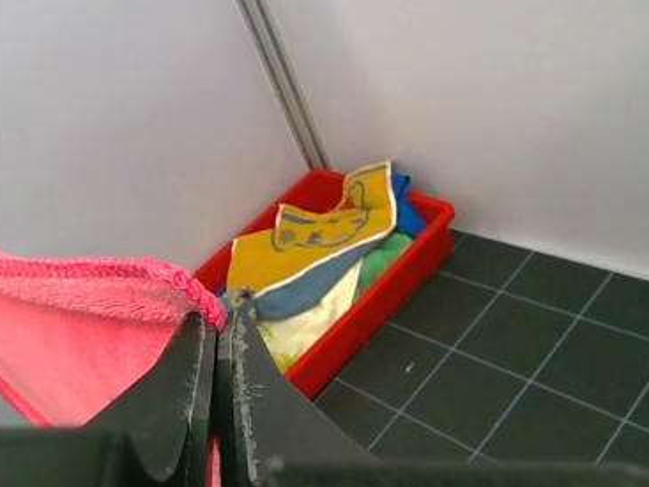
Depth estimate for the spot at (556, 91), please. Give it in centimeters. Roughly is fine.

80

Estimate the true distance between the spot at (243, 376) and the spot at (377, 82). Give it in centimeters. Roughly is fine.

91

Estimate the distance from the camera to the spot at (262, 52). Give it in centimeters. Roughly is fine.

104

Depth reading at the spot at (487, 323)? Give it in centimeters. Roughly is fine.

90

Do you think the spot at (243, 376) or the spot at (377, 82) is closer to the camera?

spot at (243, 376)

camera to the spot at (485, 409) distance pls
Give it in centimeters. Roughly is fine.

81

